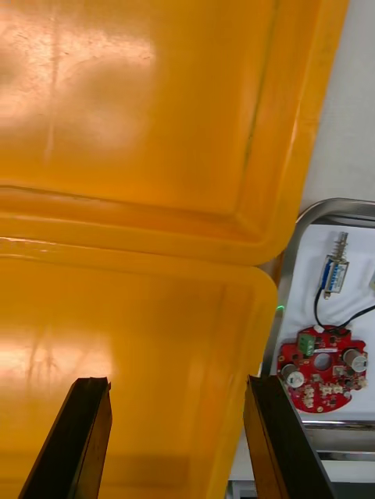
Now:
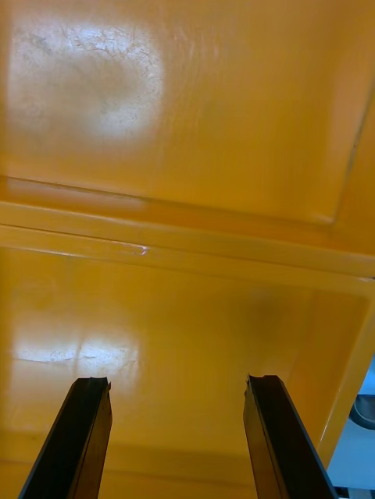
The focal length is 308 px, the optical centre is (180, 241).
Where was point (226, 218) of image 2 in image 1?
[118, 210]
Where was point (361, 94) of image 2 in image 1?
[252, 83]
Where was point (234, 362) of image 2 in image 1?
[147, 358]
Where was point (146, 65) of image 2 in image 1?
[25, 50]
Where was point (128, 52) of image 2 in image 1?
[5, 35]
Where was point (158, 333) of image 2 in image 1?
[64, 331]
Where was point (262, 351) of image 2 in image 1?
[175, 346]
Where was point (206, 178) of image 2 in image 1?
[100, 169]
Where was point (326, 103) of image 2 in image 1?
[218, 91]
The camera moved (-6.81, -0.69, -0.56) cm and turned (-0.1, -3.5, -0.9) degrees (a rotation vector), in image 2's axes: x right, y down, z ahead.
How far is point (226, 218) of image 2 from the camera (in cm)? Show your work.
In image 1: (118, 210)
Lens distortion: small
Without the rotation = (118, 210) rotated by (0.1, 3.5, 0.9) degrees = (138, 209)
Parallax in x = 138 - 226 = -88 px
Pixels from centre = 138 - 180 = -42 px
Depth = (focal length * move right - pixels from centre * move ahead) / parallax = (308 * (-6.81) - (-42) * (-0.56)) / (-88) = (-2097.48 - 23.52) / (-88) = -2121 / (-88) = 24.1 cm
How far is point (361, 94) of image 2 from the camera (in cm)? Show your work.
In image 1: (252, 83)
Lens distortion: small
Without the rotation = (252, 83) rotated by (0.1, 3.5, 0.9) degrees = (275, 81)
Parallax in x = 275 - 361 = -86 px
Pixels from centre = 275 - 180 = 95 px
Depth = (focal length * move right - pixels from centre * move ahead) / parallax = (308 * (-6.81) - 95 * (-0.56)) / (-86) = (-2097.48 - (-53.2)) / (-86) = -2044.28 / (-86) = 23.8 cm
